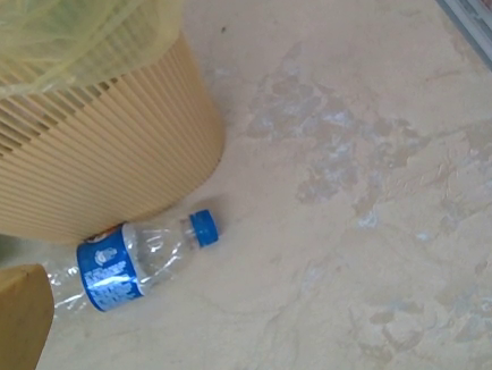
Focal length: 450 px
(1) Quick one: lateral offset from the jaws to the blue label @ x=104, y=276?
(1) left by 13.6 centimeters
(2) right by 13.6 centimeters
Solution: 1
(2) how far ahead along the gripper direction is the blue label @ x=104, y=276
(1) 19.7 centimeters
(2) 29.1 centimeters
Solution: 1
